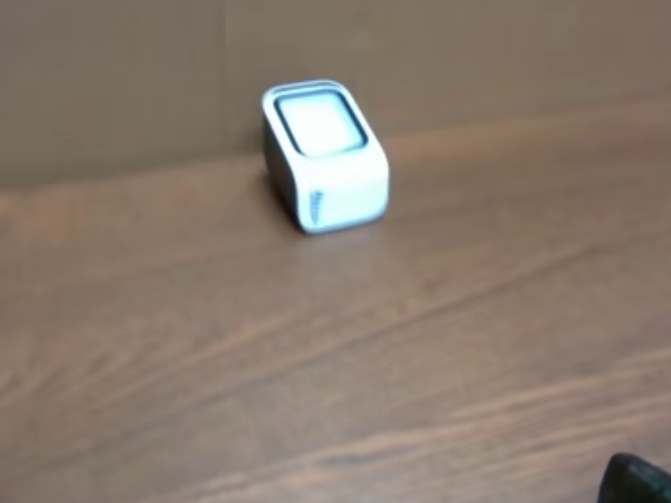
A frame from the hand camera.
Give the depth of the spot at pixel (158, 120) relative to the camera.
(A) 16 centimetres
(B) 31 centimetres
(C) 59 centimetres
Answer: C
So which is further, the spot at pixel (285, 346) or the spot at pixel (494, 485)?
(A) the spot at pixel (494, 485)
(B) the spot at pixel (285, 346)
Answer: B
What's the depth of the spot at pixel (408, 464) in this frame?
(A) 18 centimetres
(B) 9 centimetres
(C) 35 centimetres
(D) 4 centimetres
Answer: C
Quick one: depth of the spot at pixel (212, 260)?
(A) 49 centimetres
(B) 22 centimetres
(C) 107 centimetres
(D) 234 centimetres
Answer: A
What's the depth of the spot at pixel (428, 45) in this frame?
(A) 43 centimetres
(B) 28 centimetres
(C) 102 centimetres
(D) 66 centimetres
Answer: D
The spot at pixel (263, 484) — depth?
(A) 33 centimetres
(B) 19 centimetres
Answer: A
